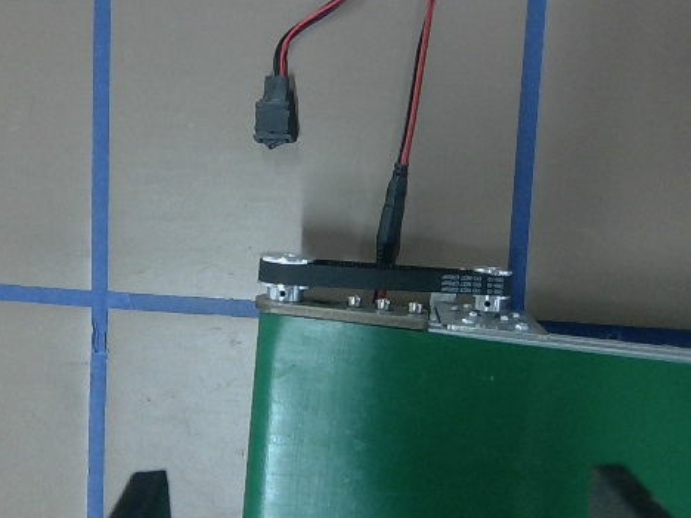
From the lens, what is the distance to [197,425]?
1.325ft

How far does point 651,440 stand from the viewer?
1.032 feet

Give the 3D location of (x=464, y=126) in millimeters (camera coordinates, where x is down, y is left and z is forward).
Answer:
(-73, -65, 376)

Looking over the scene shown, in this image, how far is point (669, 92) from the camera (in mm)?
367

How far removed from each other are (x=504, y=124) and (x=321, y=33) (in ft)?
0.369

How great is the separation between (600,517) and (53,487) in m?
0.366

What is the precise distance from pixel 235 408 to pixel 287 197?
127mm

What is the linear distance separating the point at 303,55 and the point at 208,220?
0.353ft

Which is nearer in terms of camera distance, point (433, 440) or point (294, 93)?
point (433, 440)

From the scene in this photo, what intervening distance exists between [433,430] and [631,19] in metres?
0.238

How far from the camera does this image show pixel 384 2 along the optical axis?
1.218 feet

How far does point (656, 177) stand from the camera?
372mm

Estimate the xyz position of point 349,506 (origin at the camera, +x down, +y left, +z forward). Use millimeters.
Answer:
(117, -2, 328)

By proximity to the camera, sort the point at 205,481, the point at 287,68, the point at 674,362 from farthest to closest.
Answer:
the point at 205,481 > the point at 287,68 > the point at 674,362

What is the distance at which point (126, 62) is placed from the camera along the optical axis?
0.384 m

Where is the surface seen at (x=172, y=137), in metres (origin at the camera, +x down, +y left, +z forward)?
(-0.069, 0.099, 0.387)

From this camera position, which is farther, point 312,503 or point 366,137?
point 366,137

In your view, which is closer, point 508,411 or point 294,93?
point 508,411

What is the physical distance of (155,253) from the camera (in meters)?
0.395

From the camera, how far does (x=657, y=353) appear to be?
31.3 centimetres

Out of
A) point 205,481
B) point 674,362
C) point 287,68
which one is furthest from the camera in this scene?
point 205,481

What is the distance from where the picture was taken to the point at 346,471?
0.326 meters
